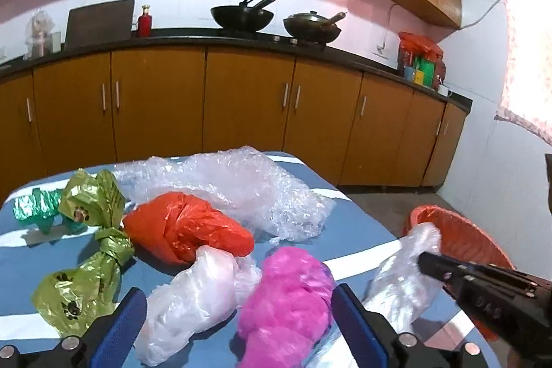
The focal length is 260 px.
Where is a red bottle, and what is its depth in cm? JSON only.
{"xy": [144, 21], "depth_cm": 101.5}
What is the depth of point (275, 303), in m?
0.132
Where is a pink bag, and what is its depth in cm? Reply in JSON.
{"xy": [278, 323], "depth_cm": 12.5}
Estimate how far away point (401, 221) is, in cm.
125.5
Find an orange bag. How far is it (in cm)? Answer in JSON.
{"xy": [187, 228], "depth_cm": 20.2}
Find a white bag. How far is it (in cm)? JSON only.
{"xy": [191, 306], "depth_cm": 15.8}
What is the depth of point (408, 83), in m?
1.043
